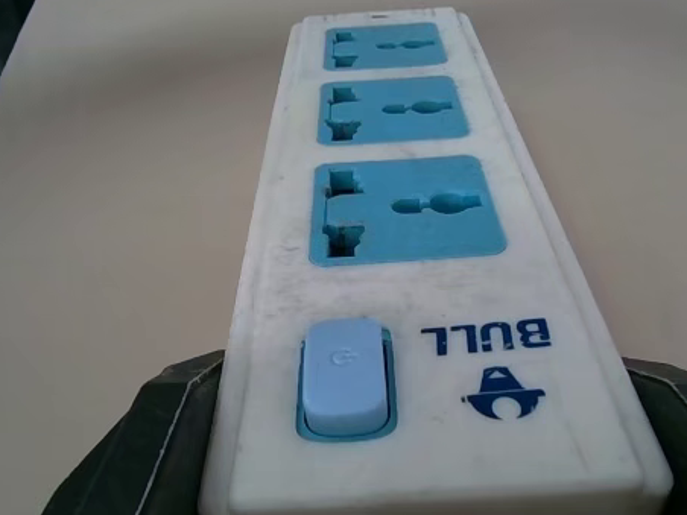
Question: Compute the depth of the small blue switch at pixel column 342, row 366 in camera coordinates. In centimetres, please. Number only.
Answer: 7.6

